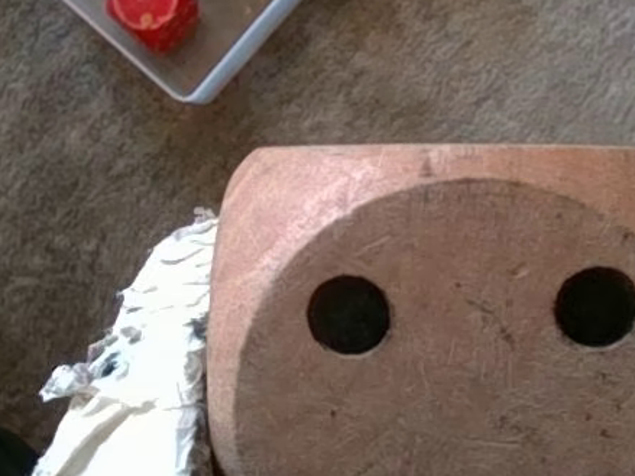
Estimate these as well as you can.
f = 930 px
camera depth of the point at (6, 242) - 706 millimeters
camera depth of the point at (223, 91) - 703 millimeters
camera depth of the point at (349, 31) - 702 millimeters
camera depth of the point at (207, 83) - 628 millimeters
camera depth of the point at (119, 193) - 703 millimeters
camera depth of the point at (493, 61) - 696 millimeters
